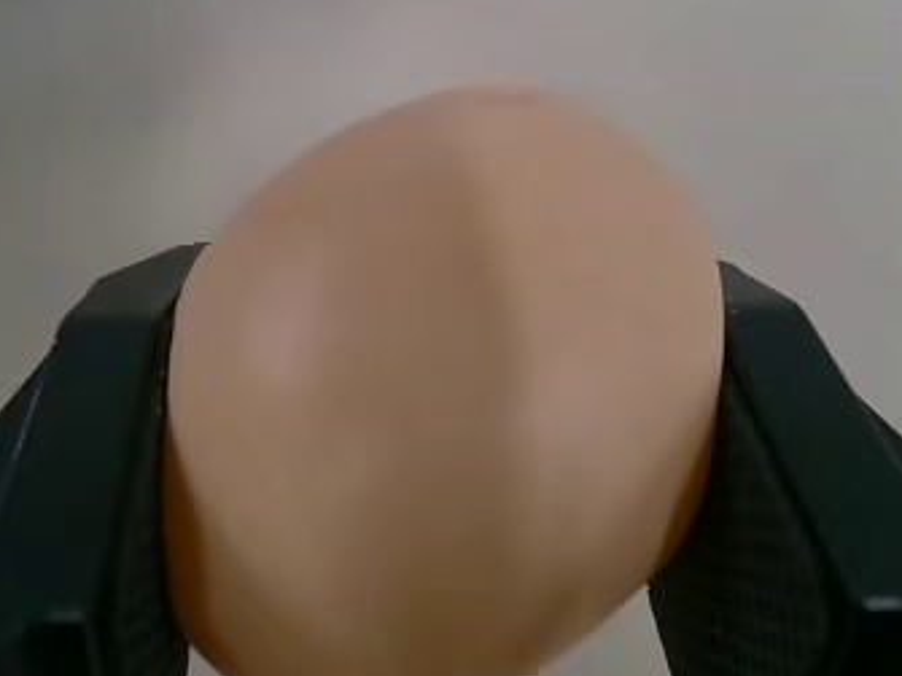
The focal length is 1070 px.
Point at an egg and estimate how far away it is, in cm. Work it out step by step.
Location: (448, 351)
Edge pixels: (168, 401), (714, 401)
Span in the image = 714 - 168 = 546 px
Physical span ≈ 3.6 cm
Depth = focal length × physical span / span in the image = 1070 × 3.6 / 546 = 7.1 cm
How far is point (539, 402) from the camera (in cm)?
6.4
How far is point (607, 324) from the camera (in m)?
0.068
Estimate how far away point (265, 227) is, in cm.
7.5
